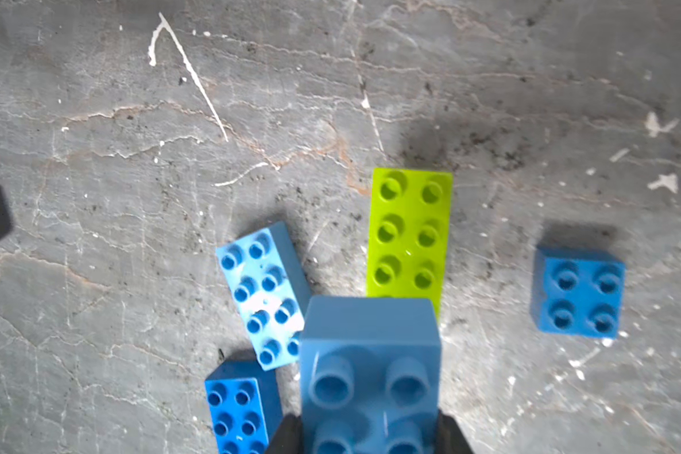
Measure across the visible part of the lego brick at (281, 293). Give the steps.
Physical size ≈ 3.6 cm
Edge pixels: (238, 311), (307, 284)
Size in pixels = sqrt((307 - 238)^2 + (311 - 284)^2) = 74 px
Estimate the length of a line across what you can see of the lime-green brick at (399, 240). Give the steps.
Physical size ≈ 3.2 cm
Edge pixels: (368, 238), (447, 245)
Size in pixels = sqrt((447 - 368)^2 + (245 - 238)^2) = 79 px
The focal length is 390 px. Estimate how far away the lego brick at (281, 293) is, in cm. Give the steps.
Depth = focal length * physical size / size in pixels = 390 * 3.6 / 74 = 19.0 cm
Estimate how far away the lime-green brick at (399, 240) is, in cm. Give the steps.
Depth = focal length * physical size / size in pixels = 390 * 3.2 / 79 = 15.8 cm
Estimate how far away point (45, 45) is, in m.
0.214
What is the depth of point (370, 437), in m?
0.088
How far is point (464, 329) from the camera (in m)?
0.196
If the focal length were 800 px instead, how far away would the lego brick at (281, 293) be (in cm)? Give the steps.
Depth = focal length * physical size / size in pixels = 800 * 3.6 / 74 = 38.9 cm
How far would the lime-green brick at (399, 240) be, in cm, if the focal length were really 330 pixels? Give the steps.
Depth = focal length * physical size / size in pixels = 330 * 3.2 / 79 = 13.4 cm
